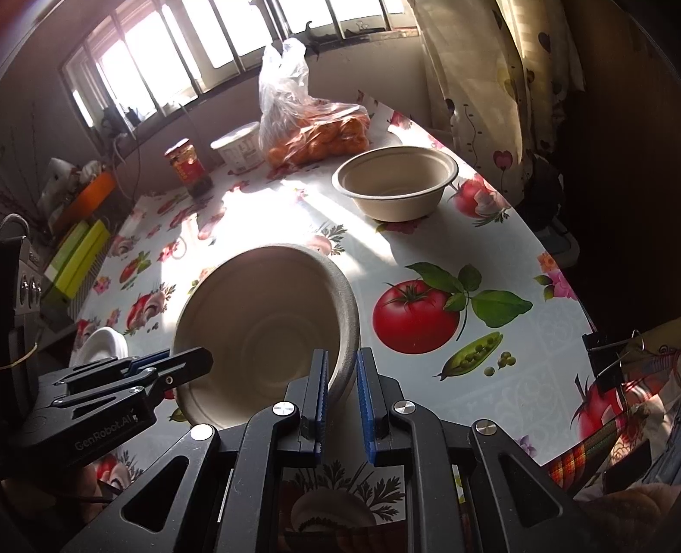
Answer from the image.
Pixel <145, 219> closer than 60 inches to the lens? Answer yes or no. Yes
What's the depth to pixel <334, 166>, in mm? 415 millimeters
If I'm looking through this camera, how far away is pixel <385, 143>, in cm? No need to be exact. 42 centimeters
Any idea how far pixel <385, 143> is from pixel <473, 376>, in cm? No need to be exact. 41 centimeters
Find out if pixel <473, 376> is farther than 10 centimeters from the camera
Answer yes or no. Yes
